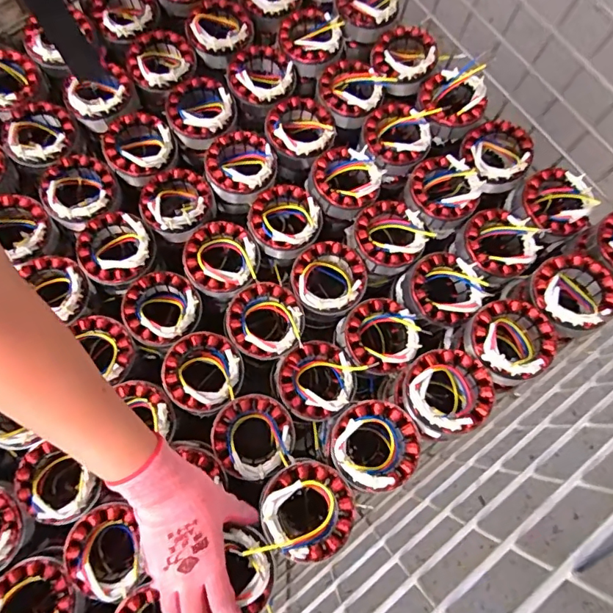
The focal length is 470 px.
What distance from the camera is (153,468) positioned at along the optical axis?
0.385 meters

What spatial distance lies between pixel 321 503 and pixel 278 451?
11.6 centimetres

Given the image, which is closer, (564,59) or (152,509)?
(152,509)

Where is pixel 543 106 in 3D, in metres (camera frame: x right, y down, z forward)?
(0.279, -0.235, 0.554)

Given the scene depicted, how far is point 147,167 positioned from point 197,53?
7.28 inches

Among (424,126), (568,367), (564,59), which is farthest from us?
(424,126)

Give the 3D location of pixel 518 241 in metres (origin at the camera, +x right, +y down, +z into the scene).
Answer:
(0.259, -0.080, 0.576)

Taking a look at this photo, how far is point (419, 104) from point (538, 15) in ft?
0.550

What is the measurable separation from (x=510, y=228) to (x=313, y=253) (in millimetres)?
236

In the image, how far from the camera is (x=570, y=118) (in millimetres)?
531

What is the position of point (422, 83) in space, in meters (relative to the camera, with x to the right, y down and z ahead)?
(0.152, -0.292, 0.618)

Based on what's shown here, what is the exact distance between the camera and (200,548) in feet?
1.285

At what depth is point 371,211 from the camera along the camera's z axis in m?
0.569

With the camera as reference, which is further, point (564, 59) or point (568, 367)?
point (564, 59)

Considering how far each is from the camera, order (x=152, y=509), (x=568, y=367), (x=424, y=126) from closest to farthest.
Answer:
(x=152, y=509), (x=568, y=367), (x=424, y=126)

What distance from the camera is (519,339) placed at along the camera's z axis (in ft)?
1.688

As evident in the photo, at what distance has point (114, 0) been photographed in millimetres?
630

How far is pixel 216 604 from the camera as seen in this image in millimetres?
387

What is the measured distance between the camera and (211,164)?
1.876ft

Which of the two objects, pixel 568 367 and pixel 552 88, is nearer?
pixel 568 367

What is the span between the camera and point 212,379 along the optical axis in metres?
0.607

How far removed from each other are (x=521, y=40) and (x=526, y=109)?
0.253ft
